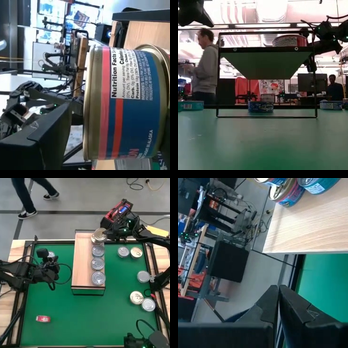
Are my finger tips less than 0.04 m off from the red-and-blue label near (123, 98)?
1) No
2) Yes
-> 2
